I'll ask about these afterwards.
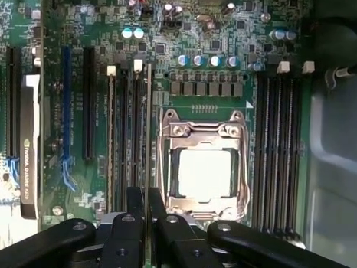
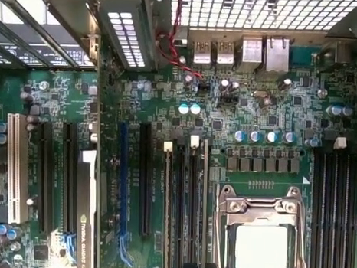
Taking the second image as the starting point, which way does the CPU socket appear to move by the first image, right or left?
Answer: Left
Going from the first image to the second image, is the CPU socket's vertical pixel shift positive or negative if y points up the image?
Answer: Negative
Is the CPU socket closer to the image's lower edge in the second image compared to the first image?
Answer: Yes
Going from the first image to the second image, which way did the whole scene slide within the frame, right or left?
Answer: Right
